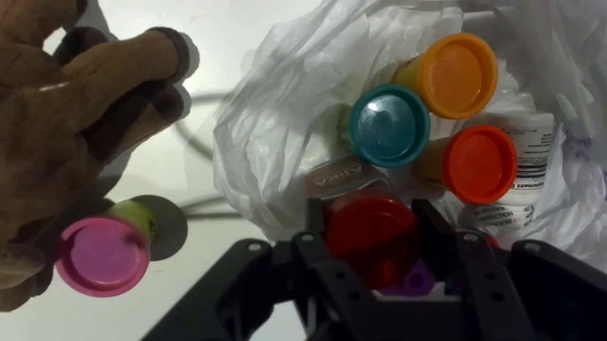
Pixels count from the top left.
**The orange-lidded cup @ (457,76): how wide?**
52 mm

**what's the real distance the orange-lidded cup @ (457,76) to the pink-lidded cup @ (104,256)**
242 mm

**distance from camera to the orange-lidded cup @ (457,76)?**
215 mm

